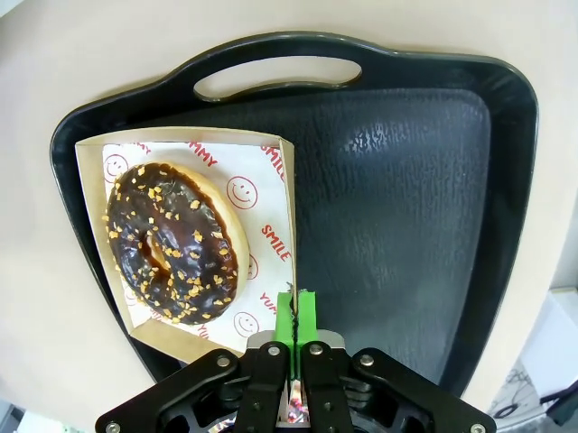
**Question:** What is the distance between the camera and the spot at (142, 151)? Roughly is fine.
**Answer:** 0.15 m from the camera.

**Question:** In three-dimensional space, how far apart are the spot at (447, 199) and the spot at (415, 144)? Roughly is fine.
**Answer:** approx 0.04 m

**Question:** Does the spot at (415, 144) lie beyond 0.3 m of the camera?
**Answer:** no

**Question:** Work out which of the spot at (447, 199) and the spot at (219, 265) is closer to the camera.
**Answer:** The spot at (219, 265) is nearer.

**Question:** The spot at (182, 32) is how far from the spot at (219, 265)? Roughly is fine.
**Answer:** My estimate is 0.13 m.

